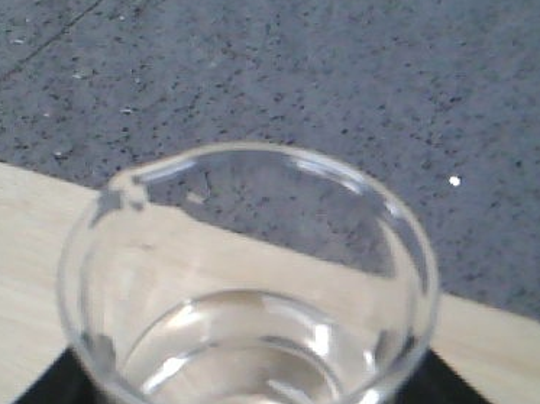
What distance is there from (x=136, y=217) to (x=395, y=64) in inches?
7.78

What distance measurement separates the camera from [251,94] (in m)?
0.270

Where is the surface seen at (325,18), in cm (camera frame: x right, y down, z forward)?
(2.4, -8.1, 31.3)

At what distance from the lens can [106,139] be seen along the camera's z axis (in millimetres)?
248

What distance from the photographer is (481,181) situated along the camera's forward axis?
9.25 inches

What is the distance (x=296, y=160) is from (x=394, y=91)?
0.169 meters

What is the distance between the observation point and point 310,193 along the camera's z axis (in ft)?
0.373

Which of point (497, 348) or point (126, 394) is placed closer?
point (126, 394)

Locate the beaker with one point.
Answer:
(249, 346)

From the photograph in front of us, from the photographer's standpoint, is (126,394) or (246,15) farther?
(246,15)

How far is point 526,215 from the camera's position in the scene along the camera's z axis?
22.4 centimetres

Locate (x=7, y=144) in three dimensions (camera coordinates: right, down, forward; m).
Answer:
(-0.091, -0.020, 0.245)

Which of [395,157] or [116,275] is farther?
[395,157]

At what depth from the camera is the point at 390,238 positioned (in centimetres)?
11.0

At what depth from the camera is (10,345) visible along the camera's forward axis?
0.165 m

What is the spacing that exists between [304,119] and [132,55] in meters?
0.081

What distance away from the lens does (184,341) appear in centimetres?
12.1
